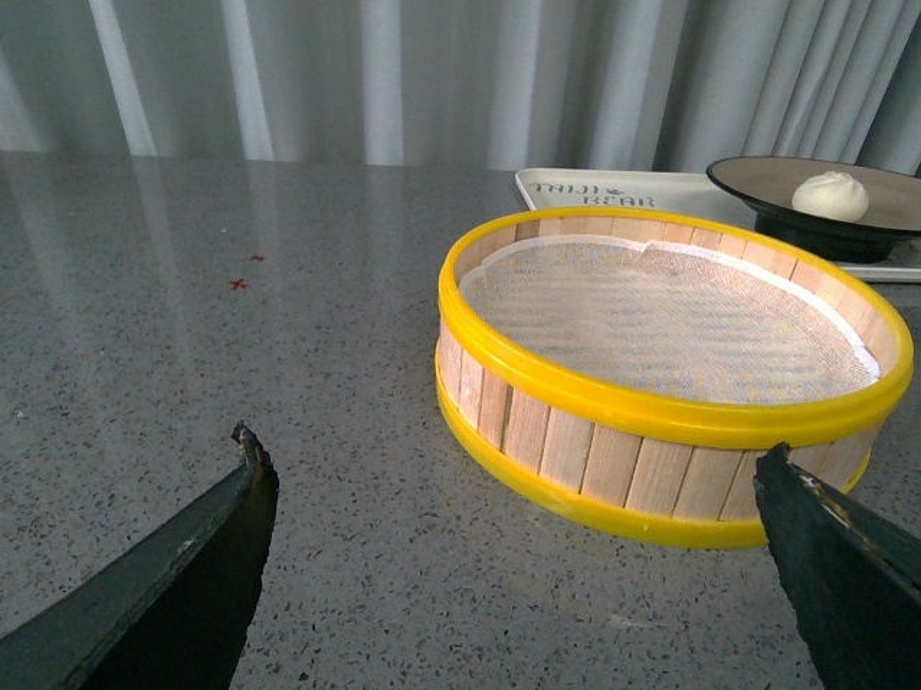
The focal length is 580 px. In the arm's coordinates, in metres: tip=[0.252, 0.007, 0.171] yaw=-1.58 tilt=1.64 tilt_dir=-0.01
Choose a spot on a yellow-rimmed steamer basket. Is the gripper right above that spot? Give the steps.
Yellow-rimmed steamer basket: pixel (638, 463)
Spot straight below the gripper: below the image
Gap right in the image ≈ 0.058 m
Gap up in the image ≈ 0.089 m
Image right, in the arm's axes = (cos(yaw), sin(yaw)) = (cos(-1.58), sin(-1.58)) = (-0.009, -1.000)
Image up, in the arm's axes = (-sin(yaw), cos(yaw)) = (1.000, -0.009)
Move = gap right × image right + gap up × image up = 0.058 × (-0.009, -1.000) + 0.089 × (1.000, -0.009) = (0.088, -0.059) m
Target = tip + move = (0.252, 0.007) + (0.088, -0.059) = (0.340, -0.052) m
Length of the move = √(0.088² + (-0.059)²) = 0.106 m
Lined up (within 0.02 m)? 0.106 ≥ 0.02, so no
